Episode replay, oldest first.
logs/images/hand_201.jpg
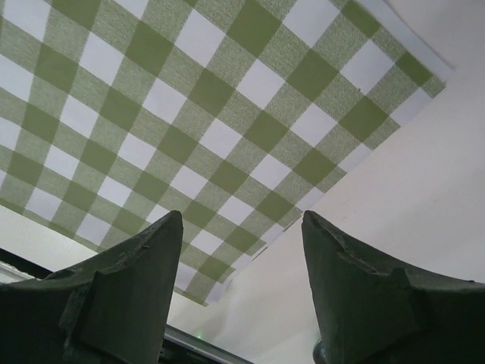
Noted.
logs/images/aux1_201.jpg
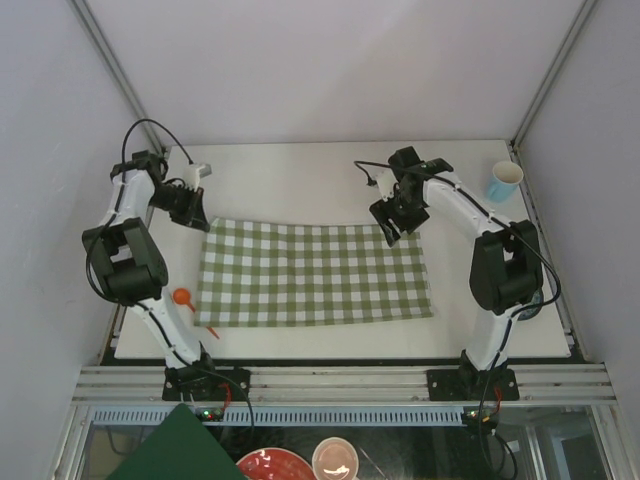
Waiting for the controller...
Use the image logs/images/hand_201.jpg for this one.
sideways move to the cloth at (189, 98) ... Left 1.4 in.
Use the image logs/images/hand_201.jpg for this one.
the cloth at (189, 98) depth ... 8.1 in.
